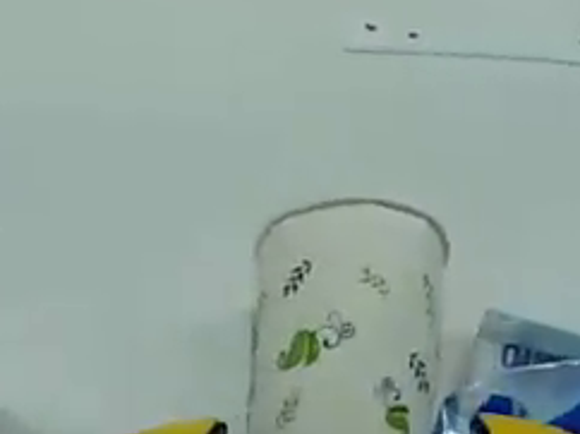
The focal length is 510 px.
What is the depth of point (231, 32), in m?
0.364
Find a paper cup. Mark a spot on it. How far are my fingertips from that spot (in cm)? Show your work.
Where the fingertips would meet: pixel (338, 395), depth ≈ 12.4 cm
Paper cup: pixel (348, 269), depth ≈ 14.1 cm
Forward = object depth - fingertip depth = 14.1 - 12.4 = 1.7 cm
Right of the fingertips ≈ 0.3 cm
Down from the fingertips ≈ -3.1 cm
Total distance = √(forward² + right² + down²) = √(1.7² + 0.3² + (-3.1)²) = 3.5 cm
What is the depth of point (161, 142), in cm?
26.5
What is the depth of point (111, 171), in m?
0.245
